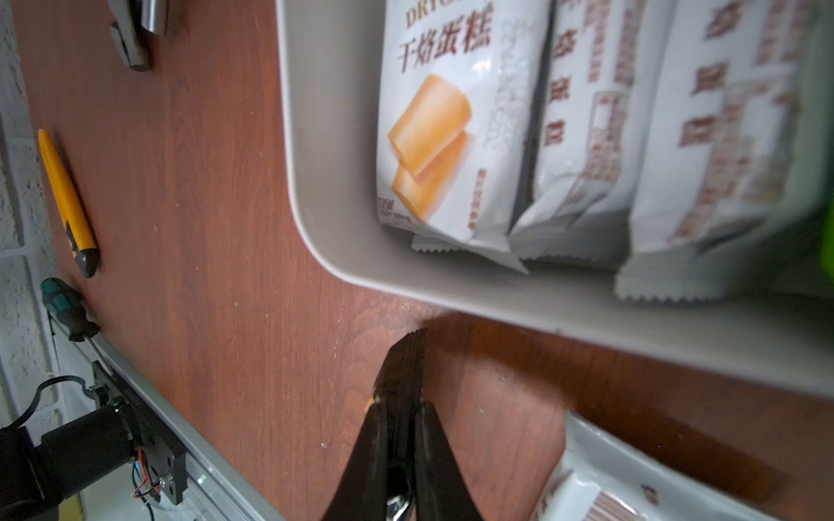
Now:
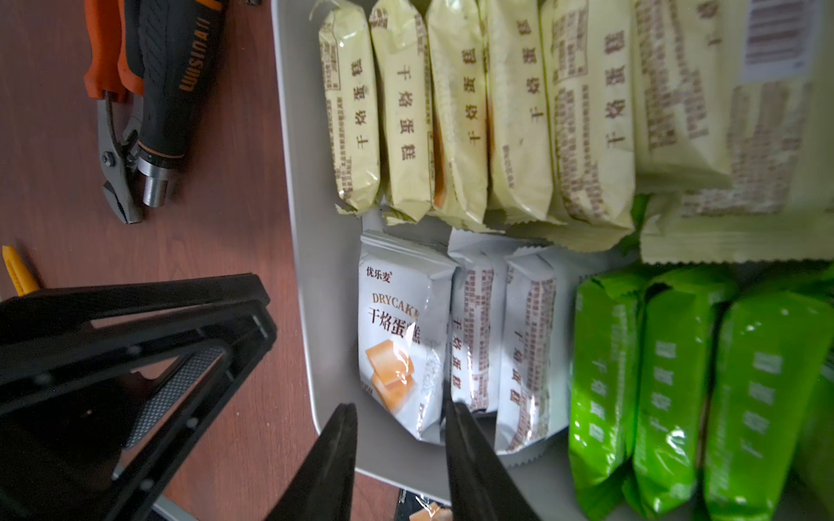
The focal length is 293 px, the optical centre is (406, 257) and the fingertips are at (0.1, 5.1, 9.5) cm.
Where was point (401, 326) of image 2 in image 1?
[454, 31]
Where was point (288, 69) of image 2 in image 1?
out of view
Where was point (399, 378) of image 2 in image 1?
[442, 146]
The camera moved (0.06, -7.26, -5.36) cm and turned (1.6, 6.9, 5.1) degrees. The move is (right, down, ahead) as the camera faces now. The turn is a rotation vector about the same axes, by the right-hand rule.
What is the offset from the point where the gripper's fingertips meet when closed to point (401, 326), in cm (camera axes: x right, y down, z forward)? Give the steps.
In image 1: (454, 31)
Lens distortion: small
Without the rotation = (454, 31) rotated by (-1.6, -6.9, -5.1) degrees = (398, 44)
Shift in y = 44 - 326 = -282 px
Pixels from centre = 44 - 257 = -213 px
Depth = (focal length · move down - pixels from centre · move ahead) / shift = (293 · (-7.26) - (-213) · (-5.36)) / (-282) = (-2127.18 - 1141.68) / (-282) = -3268.86 / (-282) = 11.6 cm
Right of the camera ≈ -0.2 cm
Down from the camera ≈ 2.5 cm
Offset = (right, down, depth) - fingertips = (-0.2, 2.5, 11.6) - (0.1, 5.1, 9.5) = (-0.3, -2.6, 2.1) cm
Between the fingers? no
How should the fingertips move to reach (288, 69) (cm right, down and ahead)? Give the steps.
In image 1: out of view, so can't triangulate
Estimated depth ≈ 10.8 cm
Right of the camera ≈ -4.3 cm
Down from the camera ≈ -6.5 cm
Offset = (right, down, depth) - fingertips = (-4.3, -6.5, 10.8) - (0.1, 5.1, 9.5) = (-4.4, -11.6, 1.3) cm
Between the fingers? no
